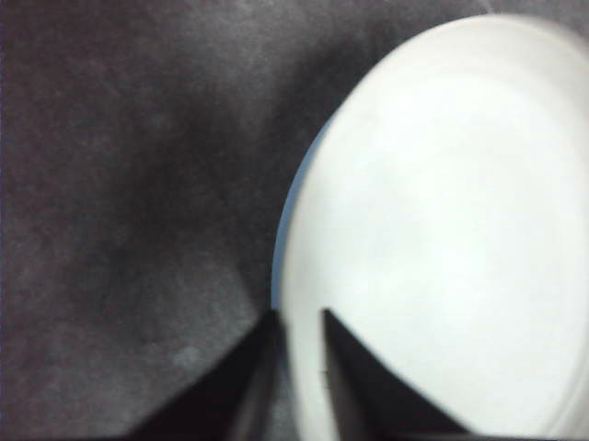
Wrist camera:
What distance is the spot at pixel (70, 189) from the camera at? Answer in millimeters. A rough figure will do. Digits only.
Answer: 150
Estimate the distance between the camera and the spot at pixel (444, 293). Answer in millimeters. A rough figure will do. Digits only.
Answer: 155
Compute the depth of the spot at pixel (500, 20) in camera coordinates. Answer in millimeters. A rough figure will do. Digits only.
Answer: 130
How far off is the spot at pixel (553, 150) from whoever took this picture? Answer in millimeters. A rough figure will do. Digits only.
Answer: 176
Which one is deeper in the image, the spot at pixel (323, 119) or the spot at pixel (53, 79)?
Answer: spot at pixel (323, 119)
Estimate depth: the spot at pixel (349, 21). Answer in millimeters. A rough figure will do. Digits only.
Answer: 185
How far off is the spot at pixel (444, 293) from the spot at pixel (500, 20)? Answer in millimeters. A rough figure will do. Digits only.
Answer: 93
